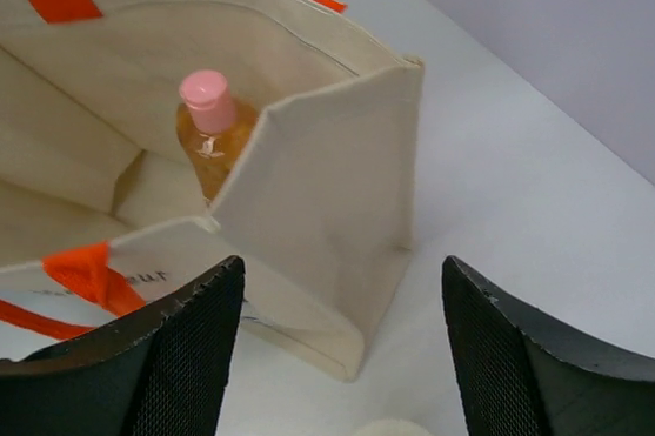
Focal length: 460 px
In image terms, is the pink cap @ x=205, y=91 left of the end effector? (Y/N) Y
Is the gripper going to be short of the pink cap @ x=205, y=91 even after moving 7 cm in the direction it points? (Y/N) Y
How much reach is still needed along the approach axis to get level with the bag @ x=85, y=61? roughly 23.1 cm
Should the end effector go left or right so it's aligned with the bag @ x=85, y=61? left
